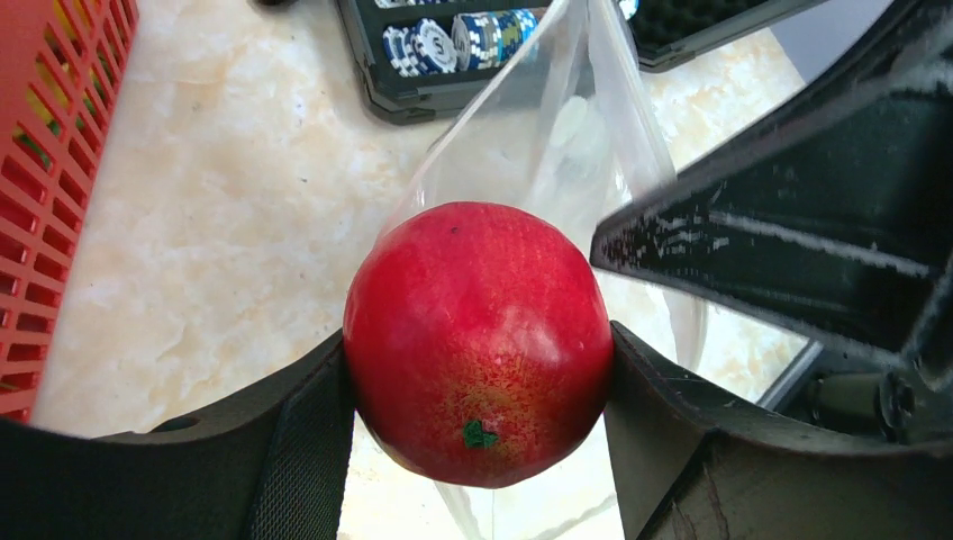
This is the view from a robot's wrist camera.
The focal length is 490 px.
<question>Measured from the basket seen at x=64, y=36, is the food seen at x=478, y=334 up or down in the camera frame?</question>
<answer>down</answer>
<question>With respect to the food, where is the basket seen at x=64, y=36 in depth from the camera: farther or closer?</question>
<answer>farther</answer>
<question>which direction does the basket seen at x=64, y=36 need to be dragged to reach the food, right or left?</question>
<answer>right</answer>
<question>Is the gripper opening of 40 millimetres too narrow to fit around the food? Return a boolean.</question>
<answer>true</answer>
